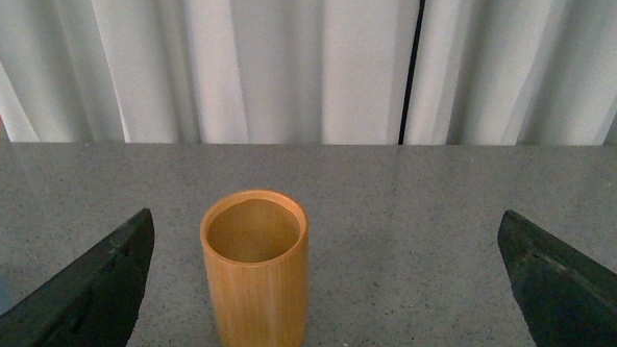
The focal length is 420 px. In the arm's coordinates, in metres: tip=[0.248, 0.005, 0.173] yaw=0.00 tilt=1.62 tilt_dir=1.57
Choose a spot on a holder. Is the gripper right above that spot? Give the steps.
Holder: at (254, 278)
Going straight down, the gripper lands: below the image
Gap right in the image ≈ -0.033 m
Gap up in the image ≈ 0.125 m
Image right, in the arm's axes = (cos(yaw), sin(yaw)) = (cos(0.00), sin(0.00)) = (1.000, 0.000)
Image up, in the arm's axes = (-sin(yaw), cos(yaw)) = (0.000, 1.000)
Move = gap right × image right + gap up × image up = -0.033 × (1.000, 0.000) + 0.125 × (0.000, 1.000) = (-0.033, 0.125) m
Target = tip + move = (0.248, 0.005) + (-0.033, 0.125) = (0.215, 0.130) m
Length of the move = √((-0.033)² + 0.125²) = 0.129 m
Lined up (within 0.02 m)? 0.129 ≥ 0.02, so no
